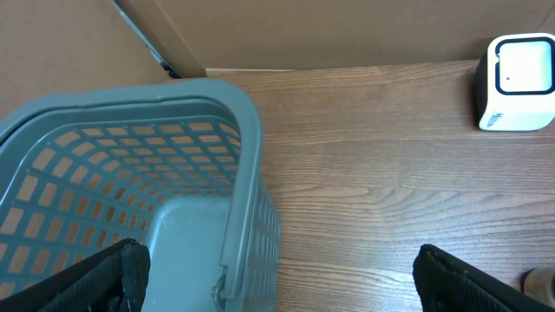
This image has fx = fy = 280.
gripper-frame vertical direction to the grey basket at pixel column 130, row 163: down
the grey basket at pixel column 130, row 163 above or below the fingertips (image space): above
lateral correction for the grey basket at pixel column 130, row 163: left by 8 inches
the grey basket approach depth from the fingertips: 11 inches
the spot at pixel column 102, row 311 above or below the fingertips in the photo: below
